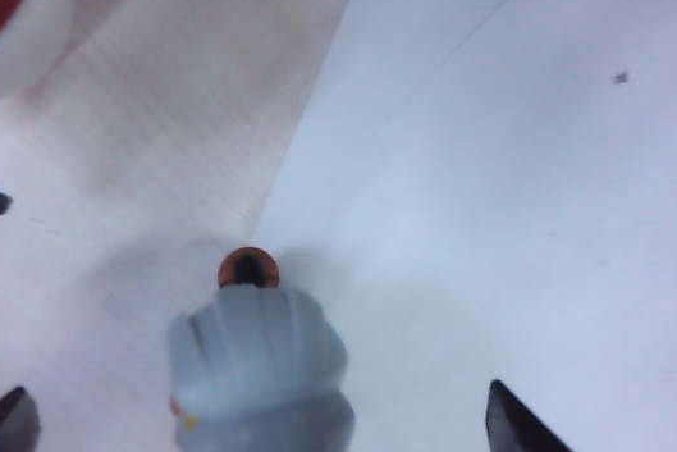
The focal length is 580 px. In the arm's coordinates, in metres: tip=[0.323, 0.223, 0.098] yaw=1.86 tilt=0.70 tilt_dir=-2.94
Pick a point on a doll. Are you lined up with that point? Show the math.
Doll: at (260, 384)
Where the gripper would land if it went straight down: (264, 384)
Gap right in the image ≈ -0.001 m
Gap up in the image ≈ 0.000 m
Image right, in the arm's axes = (cos(yaw), sin(yaw)) = (cos(1.86), sin(1.86)) = (-0.285, 0.958)
Image up, in the arm's axes = (-sin(yaw), cos(yaw)) = (-0.958, -0.285)
Move = gap right × image right + gap up × image up = -0.001 × (-0.285, 0.958) + 0.000 × (-0.958, -0.285) = (0.000, -0.001) m
New position = tip + move = (0.323, 0.223) + (0.000, -0.001) = (0.323, 0.222) m
Distance to move = √(0.000² + (-0.001)²) = 0.001 m
Lined up (within 0.02 m)? 0.001 < 0.02, so yes
